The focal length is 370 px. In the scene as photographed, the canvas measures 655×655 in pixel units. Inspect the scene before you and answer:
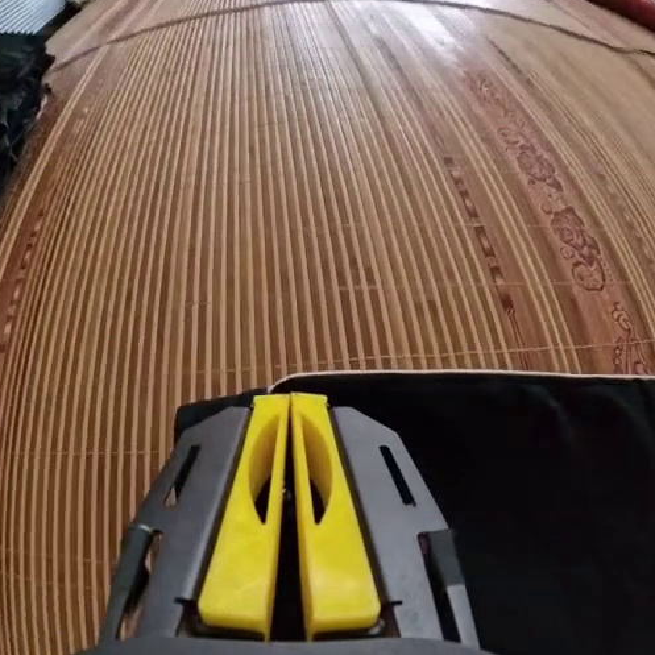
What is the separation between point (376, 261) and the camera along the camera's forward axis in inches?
17.75

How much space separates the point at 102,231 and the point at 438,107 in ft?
1.959

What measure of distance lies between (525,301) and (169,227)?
46.9cm

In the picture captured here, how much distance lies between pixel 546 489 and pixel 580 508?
1.92 inches

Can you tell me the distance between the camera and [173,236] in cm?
46.8

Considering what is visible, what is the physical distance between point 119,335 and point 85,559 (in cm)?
26.1

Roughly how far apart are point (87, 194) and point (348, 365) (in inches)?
20.02

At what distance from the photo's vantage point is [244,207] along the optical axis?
0.492m

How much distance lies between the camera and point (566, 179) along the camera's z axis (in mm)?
537

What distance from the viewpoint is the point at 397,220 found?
19.02 inches

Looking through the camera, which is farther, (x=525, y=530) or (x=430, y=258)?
(x=430, y=258)

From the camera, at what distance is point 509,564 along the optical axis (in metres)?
0.278

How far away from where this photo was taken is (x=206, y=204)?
49.5cm

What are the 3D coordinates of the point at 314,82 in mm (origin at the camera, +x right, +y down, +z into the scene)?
(-12, -473, 644)

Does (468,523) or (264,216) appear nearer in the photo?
(468,523)

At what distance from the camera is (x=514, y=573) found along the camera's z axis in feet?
0.897

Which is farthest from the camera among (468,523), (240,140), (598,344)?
(240,140)

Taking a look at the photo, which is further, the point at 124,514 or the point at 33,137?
the point at 33,137

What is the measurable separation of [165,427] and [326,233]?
30.0 cm

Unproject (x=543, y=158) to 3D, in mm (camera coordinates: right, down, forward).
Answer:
(369, -298, 557)

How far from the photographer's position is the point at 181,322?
40.9 centimetres

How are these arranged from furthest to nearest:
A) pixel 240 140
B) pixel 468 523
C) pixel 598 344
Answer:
pixel 240 140 > pixel 598 344 > pixel 468 523

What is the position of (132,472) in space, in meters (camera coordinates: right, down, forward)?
(-0.201, 0.145, 0.327)
